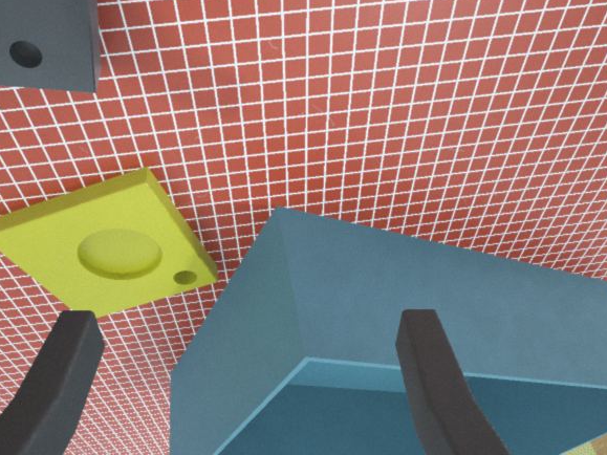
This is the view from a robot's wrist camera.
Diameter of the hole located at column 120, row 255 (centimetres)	3.9
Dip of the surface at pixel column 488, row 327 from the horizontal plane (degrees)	90
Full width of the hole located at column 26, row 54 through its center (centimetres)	0.9
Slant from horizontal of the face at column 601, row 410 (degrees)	90
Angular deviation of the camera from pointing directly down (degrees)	50
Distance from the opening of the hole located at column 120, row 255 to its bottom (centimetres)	0.4
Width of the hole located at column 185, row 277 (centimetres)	1.2
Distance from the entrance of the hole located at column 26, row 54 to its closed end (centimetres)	0.6
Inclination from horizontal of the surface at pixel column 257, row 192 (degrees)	0
